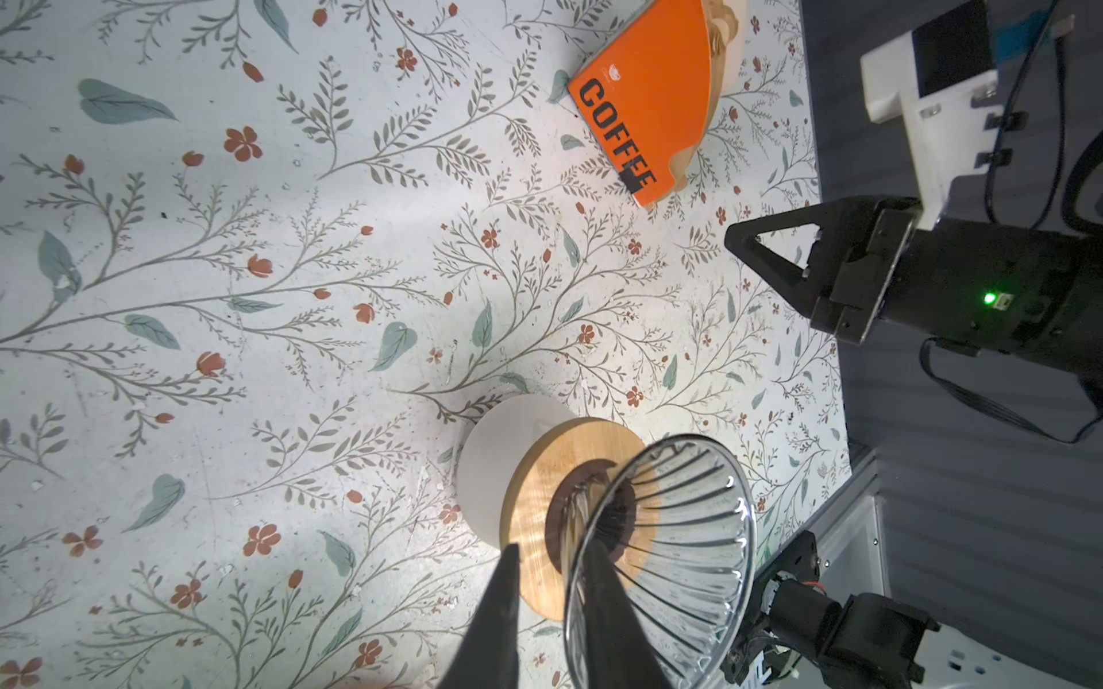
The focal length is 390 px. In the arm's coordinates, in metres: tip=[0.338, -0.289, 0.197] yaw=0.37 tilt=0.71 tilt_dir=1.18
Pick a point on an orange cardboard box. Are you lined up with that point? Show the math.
Orange cardboard box: at (651, 101)
Going straight down, the gripper lands at: (403, 435)
Gap right in the image ≈ 0.152 m
Gap up in the image ≈ 0.216 m
Image right, in the arm's axes = (cos(yaw), sin(yaw)) = (cos(0.37), sin(0.37)) = (0.932, 0.362)
Image up, in the arm's axes = (-sin(yaw), cos(yaw)) = (-0.362, 0.932)
Move = gap right × image right + gap up × image up = 0.152 × (0.932, 0.362) + 0.216 × (-0.362, 0.932) = (0.063, 0.256) m
New position = tip + move = (0.338, -0.289) + (0.063, 0.256) = (0.401, -0.033) m
Distance to move = √(0.063² + 0.256²) = 0.264 m
Lined up (within 0.02 m)? 0.264 ≥ 0.02, so no
